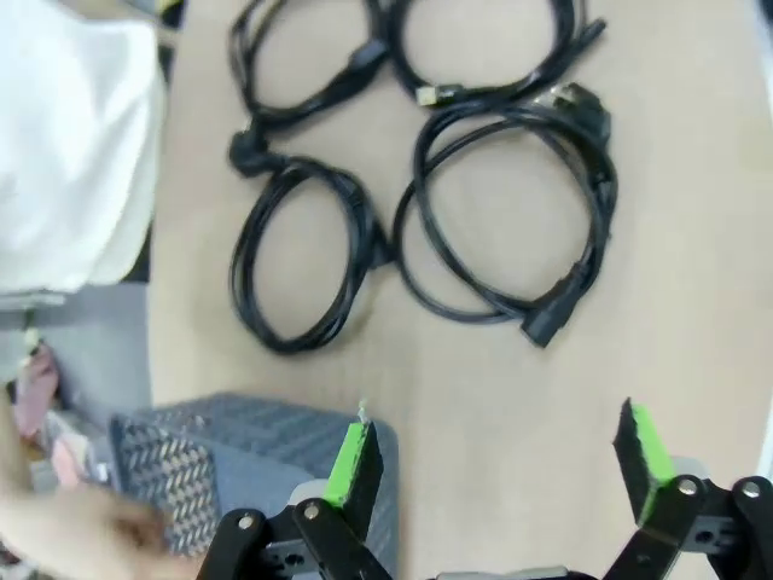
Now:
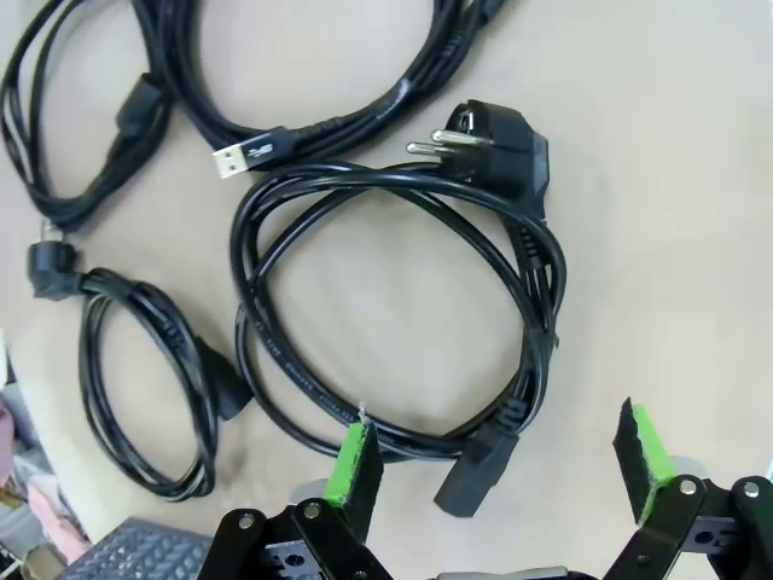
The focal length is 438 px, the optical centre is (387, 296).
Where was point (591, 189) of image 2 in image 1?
[638, 150]
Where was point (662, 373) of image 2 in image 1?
[684, 281]
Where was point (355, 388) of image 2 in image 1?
[471, 260]
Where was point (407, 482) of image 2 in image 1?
[494, 345]
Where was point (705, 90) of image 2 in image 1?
[714, 102]
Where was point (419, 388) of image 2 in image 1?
[517, 265]
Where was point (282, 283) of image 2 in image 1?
[436, 183]
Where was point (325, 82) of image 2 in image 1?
[485, 69]
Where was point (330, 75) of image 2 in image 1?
[489, 65]
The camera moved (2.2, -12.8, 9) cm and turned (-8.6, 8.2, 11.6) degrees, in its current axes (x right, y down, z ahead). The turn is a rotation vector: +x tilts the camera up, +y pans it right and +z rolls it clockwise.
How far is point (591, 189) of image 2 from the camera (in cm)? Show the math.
Same point in image 1: (638, 150)
Lens distortion: too large to triangulate
Depth by eye ≈ 17.6 cm
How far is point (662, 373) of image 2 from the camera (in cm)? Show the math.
Same point in image 1: (684, 281)
Lens distortion: too large to triangulate
Depth by eye ≈ 18.7 cm
